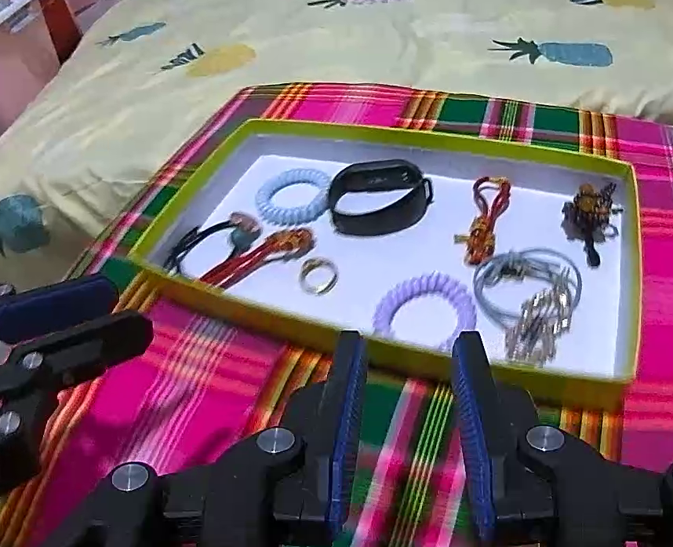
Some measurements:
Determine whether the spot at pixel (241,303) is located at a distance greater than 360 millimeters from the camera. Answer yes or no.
no
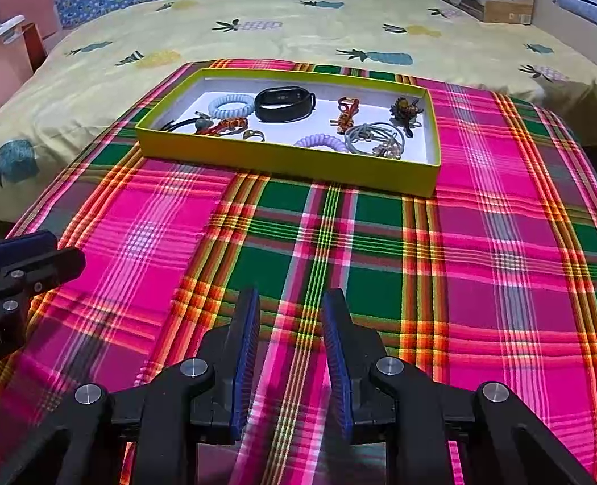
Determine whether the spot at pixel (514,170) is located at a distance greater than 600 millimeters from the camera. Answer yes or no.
no
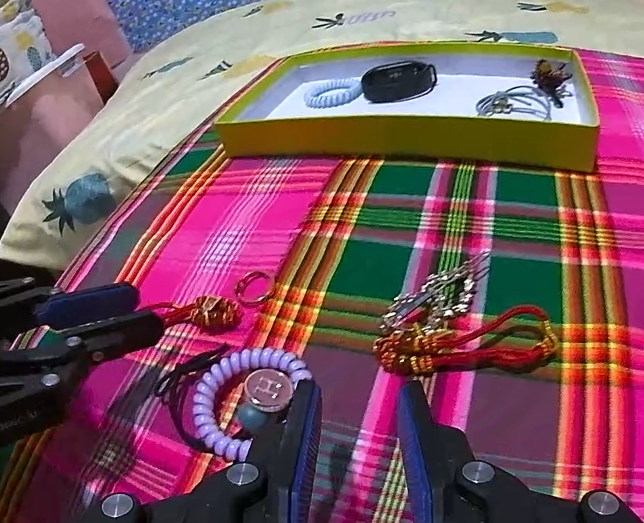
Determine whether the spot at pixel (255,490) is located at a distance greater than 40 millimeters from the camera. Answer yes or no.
yes
